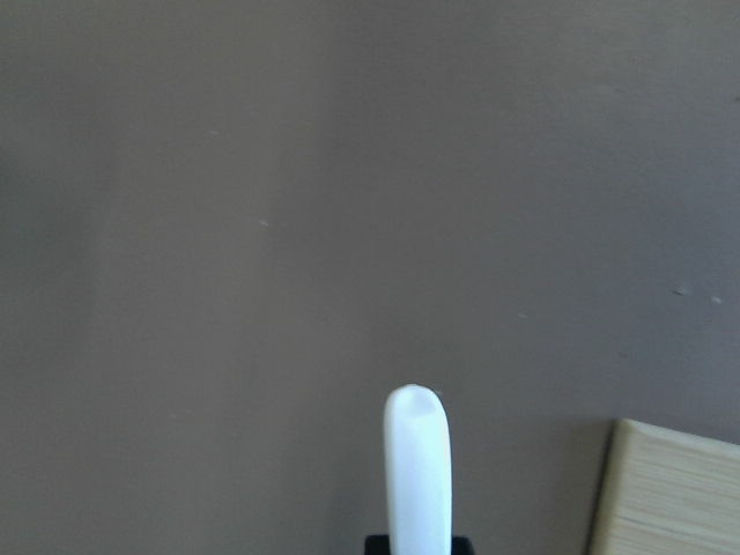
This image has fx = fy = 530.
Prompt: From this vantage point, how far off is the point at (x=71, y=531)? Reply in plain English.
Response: From the viewpoint of this photo, the point at (x=71, y=531) is 12.0 inches away.

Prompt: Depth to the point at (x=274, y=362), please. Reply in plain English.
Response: The distance from the camera to the point at (x=274, y=362) is 11.2 inches.

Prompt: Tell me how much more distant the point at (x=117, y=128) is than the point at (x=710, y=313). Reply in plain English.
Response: The distance from the camera to the point at (x=117, y=128) exceeds that to the point at (x=710, y=313) by 2.1 inches.

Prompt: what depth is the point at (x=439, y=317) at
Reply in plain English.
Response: From the look of it, the point at (x=439, y=317) is 10.6 inches from the camera.

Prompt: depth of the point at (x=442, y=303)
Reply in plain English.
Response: The distance from the camera to the point at (x=442, y=303) is 10.6 inches.

